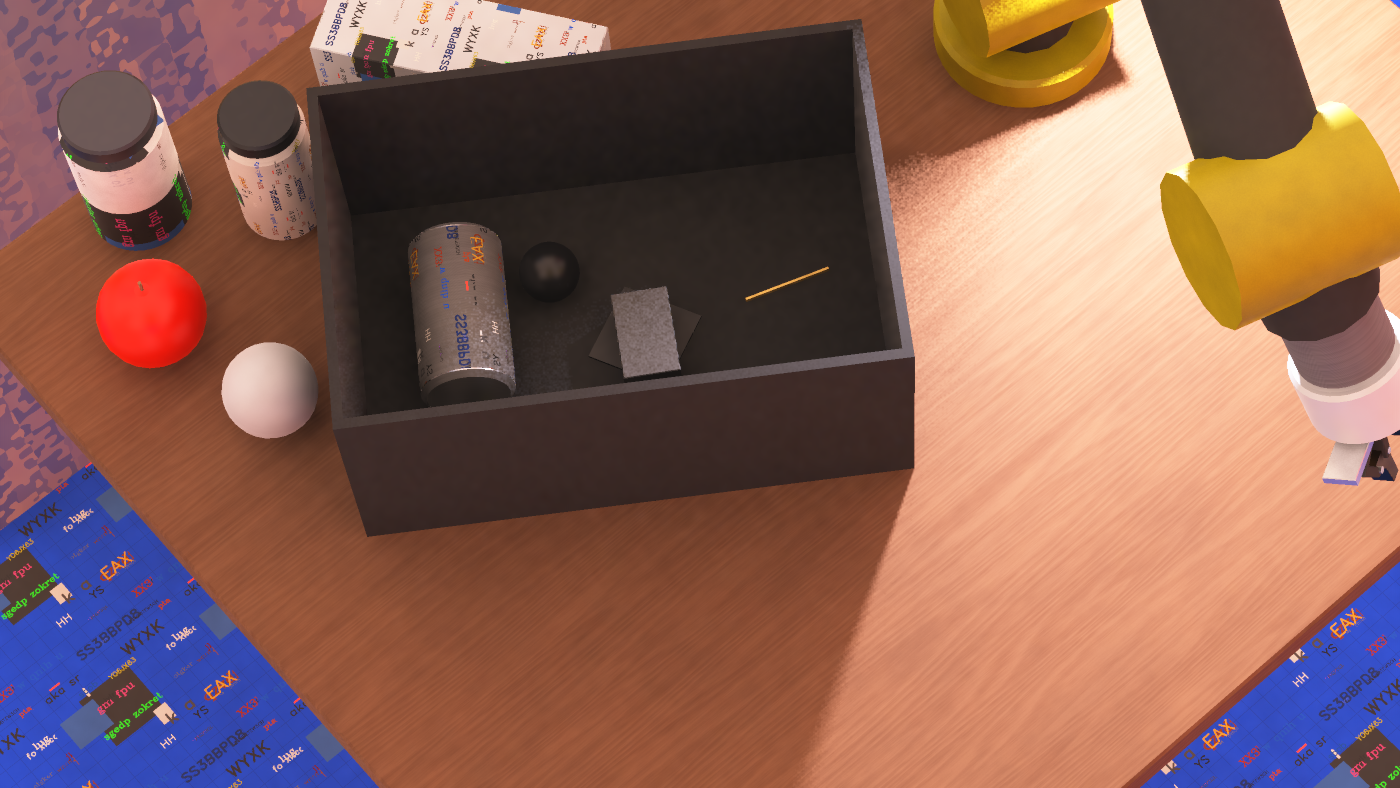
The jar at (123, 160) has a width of 0.07 meters.
